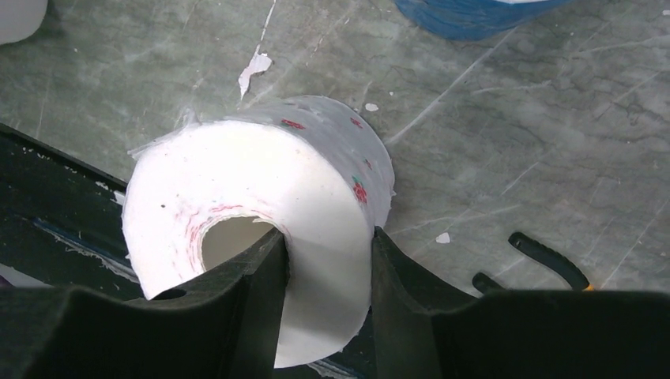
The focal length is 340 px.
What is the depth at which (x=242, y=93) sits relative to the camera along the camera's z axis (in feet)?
0.774

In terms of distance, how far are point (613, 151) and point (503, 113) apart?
0.073 meters

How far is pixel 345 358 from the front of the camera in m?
0.289

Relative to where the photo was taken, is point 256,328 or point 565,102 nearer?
point 256,328

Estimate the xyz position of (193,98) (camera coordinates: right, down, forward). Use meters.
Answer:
(-0.105, -0.063, 0.241)

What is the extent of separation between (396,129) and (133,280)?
253 millimetres

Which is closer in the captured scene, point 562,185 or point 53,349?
point 53,349

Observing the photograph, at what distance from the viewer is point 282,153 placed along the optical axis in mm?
118

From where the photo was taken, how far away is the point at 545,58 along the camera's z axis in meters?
0.205

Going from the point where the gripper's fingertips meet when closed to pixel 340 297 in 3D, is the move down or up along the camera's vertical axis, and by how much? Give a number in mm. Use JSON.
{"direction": "down", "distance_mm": 24}

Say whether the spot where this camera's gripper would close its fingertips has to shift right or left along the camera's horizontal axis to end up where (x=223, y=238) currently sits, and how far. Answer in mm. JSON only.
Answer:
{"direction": "left", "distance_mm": 40}

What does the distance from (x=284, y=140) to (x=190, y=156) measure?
36 millimetres

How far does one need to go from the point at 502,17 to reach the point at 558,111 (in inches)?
4.25

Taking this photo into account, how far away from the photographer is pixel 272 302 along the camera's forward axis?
0.354 ft

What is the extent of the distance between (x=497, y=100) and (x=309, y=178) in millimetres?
155

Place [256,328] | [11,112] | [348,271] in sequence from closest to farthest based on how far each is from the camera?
[256,328] → [348,271] → [11,112]

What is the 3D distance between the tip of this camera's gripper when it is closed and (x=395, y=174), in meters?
0.103

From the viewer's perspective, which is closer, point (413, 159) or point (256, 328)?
point (256, 328)

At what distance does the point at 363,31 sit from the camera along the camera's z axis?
0.214 meters

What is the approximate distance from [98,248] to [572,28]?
0.380m

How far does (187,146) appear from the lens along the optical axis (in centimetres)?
12.3

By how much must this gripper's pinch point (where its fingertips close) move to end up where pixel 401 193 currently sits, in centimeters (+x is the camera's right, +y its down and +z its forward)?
(4.8, -1.4, 9.2)

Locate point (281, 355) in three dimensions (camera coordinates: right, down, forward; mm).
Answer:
(-25, 71, 145)

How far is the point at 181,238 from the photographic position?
135mm

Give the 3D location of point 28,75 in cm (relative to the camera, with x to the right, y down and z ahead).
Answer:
(-23.4, -8.4, 25.3)

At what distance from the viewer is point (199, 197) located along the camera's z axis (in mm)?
128

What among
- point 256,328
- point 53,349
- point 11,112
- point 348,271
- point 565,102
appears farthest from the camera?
point 11,112
